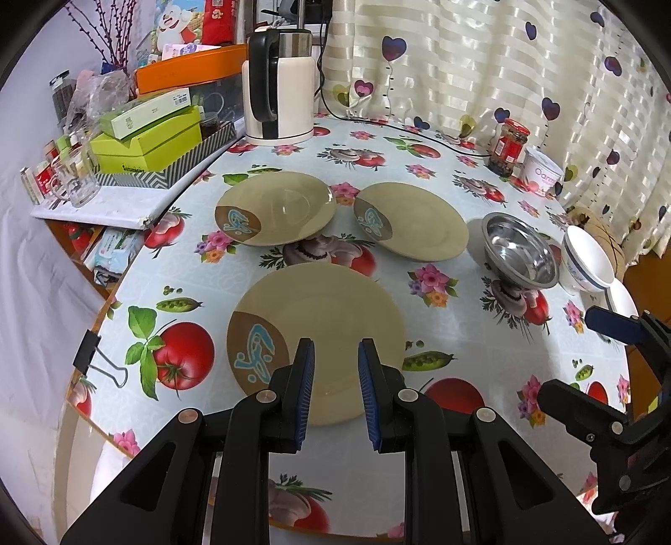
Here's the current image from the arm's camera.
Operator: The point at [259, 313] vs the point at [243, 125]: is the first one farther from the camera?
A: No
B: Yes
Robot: A
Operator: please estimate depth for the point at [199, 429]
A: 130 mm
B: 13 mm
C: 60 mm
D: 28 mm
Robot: C
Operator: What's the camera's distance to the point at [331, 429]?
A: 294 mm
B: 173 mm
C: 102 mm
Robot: B
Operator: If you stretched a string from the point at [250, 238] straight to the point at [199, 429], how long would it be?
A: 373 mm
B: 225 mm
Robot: B
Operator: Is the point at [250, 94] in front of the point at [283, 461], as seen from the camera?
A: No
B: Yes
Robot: A
